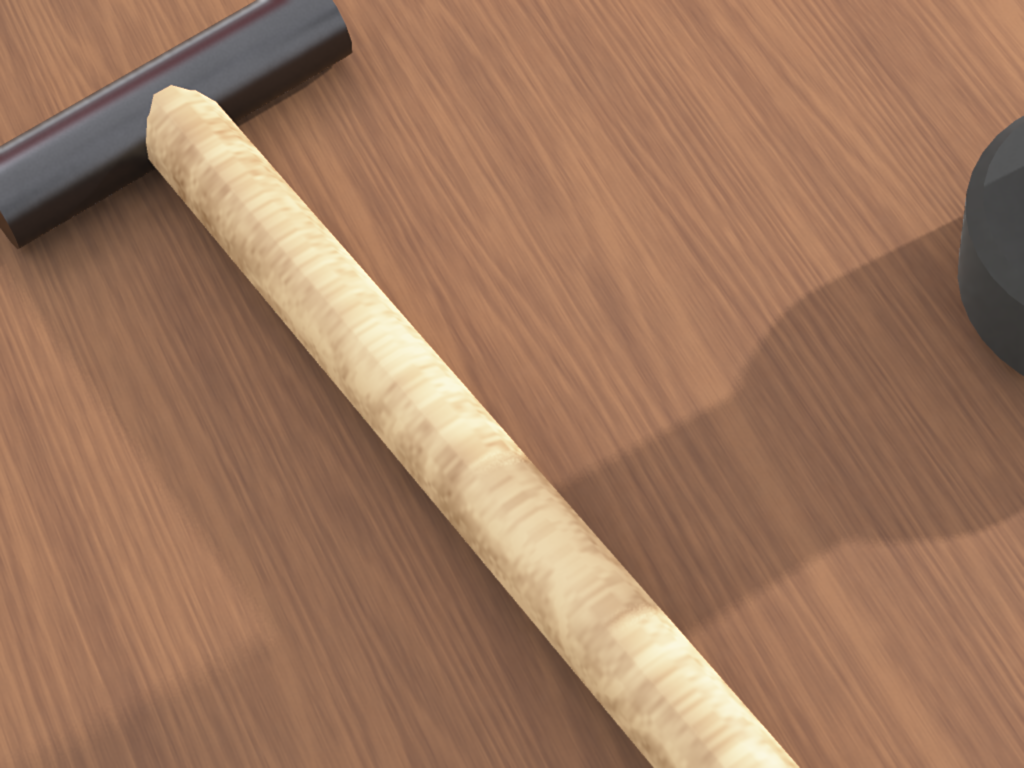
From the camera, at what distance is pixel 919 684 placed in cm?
49.3

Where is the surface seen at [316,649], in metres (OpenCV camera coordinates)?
(-0.047, 0.064, 0.514)

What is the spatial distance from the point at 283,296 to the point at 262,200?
2.9 cm

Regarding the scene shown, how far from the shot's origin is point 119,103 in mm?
584

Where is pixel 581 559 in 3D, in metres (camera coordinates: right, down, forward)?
(0.016, 0.040, 0.491)

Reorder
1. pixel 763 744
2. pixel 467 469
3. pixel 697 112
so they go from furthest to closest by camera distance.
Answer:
pixel 697 112, pixel 467 469, pixel 763 744

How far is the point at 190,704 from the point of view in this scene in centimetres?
50.9

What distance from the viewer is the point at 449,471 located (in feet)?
1.676

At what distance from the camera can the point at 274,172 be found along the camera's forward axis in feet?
1.882

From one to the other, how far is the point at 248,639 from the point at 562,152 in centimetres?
16.7

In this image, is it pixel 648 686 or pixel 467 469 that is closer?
pixel 648 686

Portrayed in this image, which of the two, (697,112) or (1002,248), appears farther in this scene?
(697,112)

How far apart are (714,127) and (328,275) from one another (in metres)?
0.122

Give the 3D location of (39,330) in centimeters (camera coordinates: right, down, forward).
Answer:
(-12.8, -1.4, 57.7)

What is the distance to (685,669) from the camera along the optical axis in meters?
0.474

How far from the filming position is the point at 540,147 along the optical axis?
1.952ft

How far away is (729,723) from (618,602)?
0.127ft

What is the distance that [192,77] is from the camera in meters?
0.589

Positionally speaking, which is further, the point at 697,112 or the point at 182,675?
the point at 697,112

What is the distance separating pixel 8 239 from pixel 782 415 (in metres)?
0.222

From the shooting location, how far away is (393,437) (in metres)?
0.523

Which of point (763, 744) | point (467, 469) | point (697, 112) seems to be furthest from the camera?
point (697, 112)
